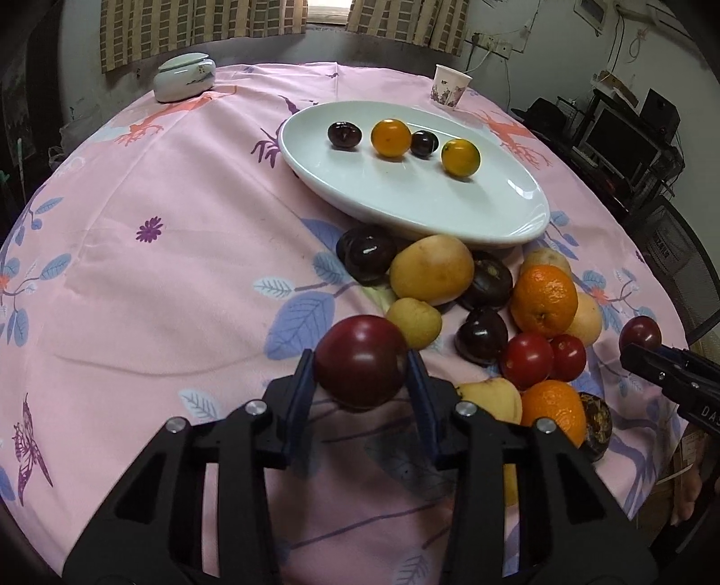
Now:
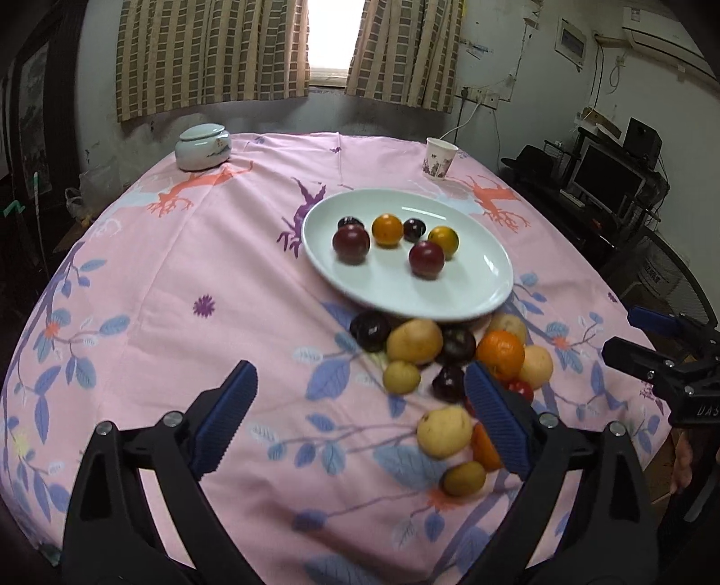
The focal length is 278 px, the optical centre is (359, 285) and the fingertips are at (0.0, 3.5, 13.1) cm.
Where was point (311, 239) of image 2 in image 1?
[293, 144]
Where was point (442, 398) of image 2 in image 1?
[469, 358]
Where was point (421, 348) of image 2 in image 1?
[445, 275]
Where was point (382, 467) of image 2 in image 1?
[380, 465]
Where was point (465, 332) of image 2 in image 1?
[497, 264]
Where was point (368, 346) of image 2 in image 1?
[362, 275]
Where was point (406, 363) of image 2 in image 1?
[418, 301]
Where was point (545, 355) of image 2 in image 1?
[595, 306]
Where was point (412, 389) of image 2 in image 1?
[428, 340]
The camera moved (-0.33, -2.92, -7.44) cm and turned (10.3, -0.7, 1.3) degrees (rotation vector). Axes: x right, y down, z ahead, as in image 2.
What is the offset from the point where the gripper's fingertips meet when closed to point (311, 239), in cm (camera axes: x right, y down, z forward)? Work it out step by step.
In image 1: (293, 144)
Lens distortion: too large to triangulate
Estimated depth ≈ 30.0 cm
Right of the camera ≈ -5.3 cm
Down from the camera ≈ -5.1 cm
Offset = (right, down, depth) - fingertips = (-5.3, -5.1, 30.0) - (0.0, 3.5, 13.1) = (-5.3, -8.6, 16.9) cm
If I closed now, would that point be between the fingertips? no
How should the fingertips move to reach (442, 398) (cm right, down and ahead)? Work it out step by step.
In image 1: (469, 358)
Lens distortion: small
Corrected for the turn = (469, 358) rotated by (-10.3, 0.7, -1.3) degrees = (483, 412)
Shift in x = 483 - 442 = 41 px
Pixels from centre = 483 - 359 = 124 px
Depth = (focal length × move right - pixels from centre × move ahead) / shift = (278 × (-0.33) - 124 × (-7.44)) / 41 = (-91.74 - (-922.56)) / 41 = 830.82 / 41 = 20.3 cm
Right of the camera ≈ 6.7 cm
Down from the camera ≈ 9.0 cm
Offset = (right, down, depth) - fingertips = (6.7, 9.0, 20.3) - (0.0, 3.5, 13.1) = (6.7, 5.5, 7.2) cm
If I closed now, would that point be between the fingertips? no
